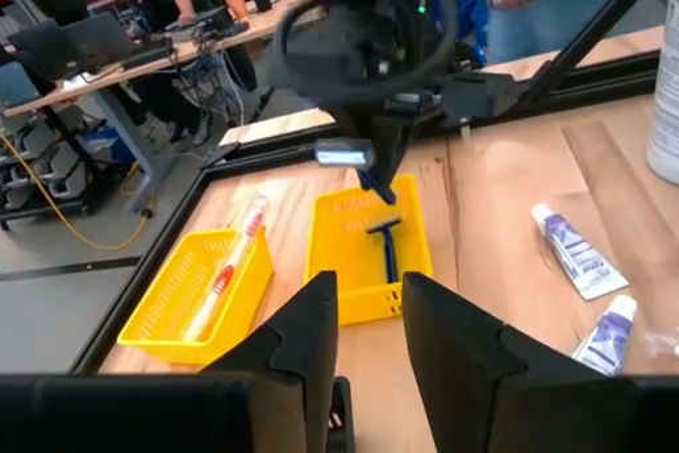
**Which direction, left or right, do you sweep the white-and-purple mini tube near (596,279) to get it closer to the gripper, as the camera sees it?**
Left

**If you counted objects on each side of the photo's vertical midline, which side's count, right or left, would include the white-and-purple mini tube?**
Right

